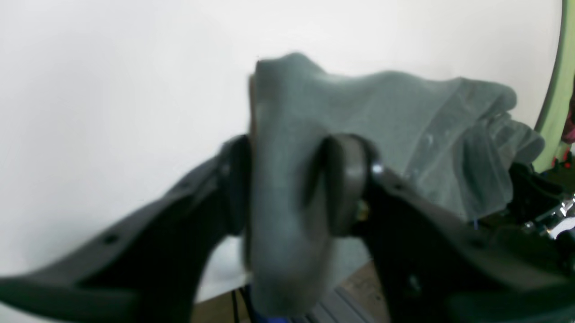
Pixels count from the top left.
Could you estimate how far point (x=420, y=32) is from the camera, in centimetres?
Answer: 17.5
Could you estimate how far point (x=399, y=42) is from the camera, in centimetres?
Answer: 16.6
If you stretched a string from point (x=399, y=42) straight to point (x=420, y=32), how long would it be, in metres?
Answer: 0.024
